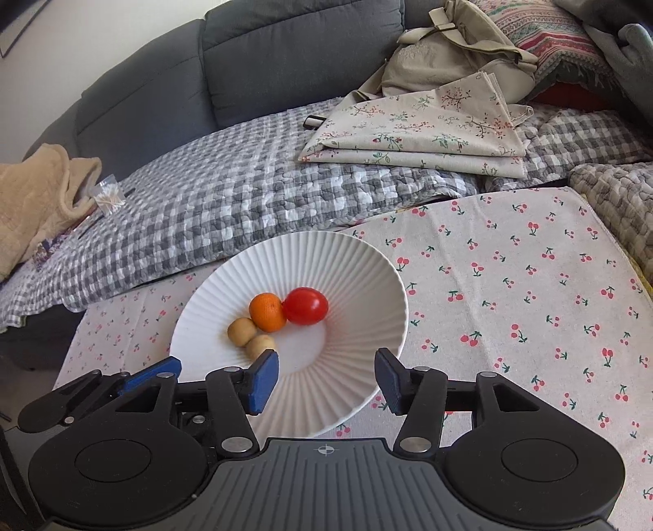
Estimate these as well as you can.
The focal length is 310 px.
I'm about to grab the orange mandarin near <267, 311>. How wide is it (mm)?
It's about 30 mm across.
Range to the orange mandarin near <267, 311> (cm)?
The depth is 26.4 cm.
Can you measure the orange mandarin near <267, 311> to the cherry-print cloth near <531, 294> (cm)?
24.1 cm
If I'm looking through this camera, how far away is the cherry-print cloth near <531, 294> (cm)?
The cherry-print cloth near <531, 294> sits about 23.3 cm away.
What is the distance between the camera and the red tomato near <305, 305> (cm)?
The depth is 26.3 cm.
